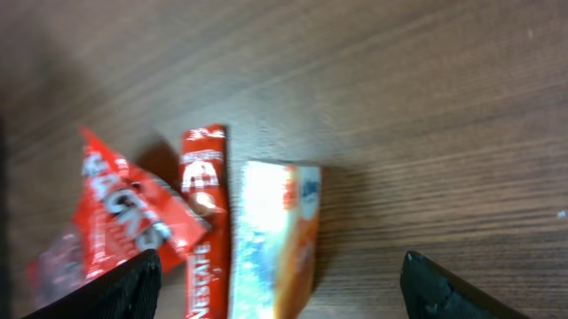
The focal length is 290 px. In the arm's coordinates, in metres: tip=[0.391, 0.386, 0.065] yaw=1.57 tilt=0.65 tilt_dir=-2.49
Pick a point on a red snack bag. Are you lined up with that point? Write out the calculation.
Red snack bag: at (204, 189)
Where the gripper would land if lowered vertically: (335, 231)
Offset right in the image ≈ -0.084 m
Offset up in the image ≈ 0.022 m
Image right, in the arm's axes = (cos(yaw), sin(yaw)) = (cos(1.57), sin(1.57)) = (0.001, 1.000)
Image up, in the arm's axes = (-sin(yaw), cos(yaw)) = (-1.000, 0.001)
Move = offset right × image right + offset up × image up = -0.084 × (0.001, 1.000) + 0.022 × (-1.000, 0.001) = (-0.022, -0.084) m
Goal = tip + move = (0.391, 0.386) + (-0.022, -0.084) = (0.369, 0.302) m
Length of the move = √((-0.022)² + (-0.084)²) = 0.087 m
Lined up (within 0.02 m)? 0.087 ≥ 0.02, so no
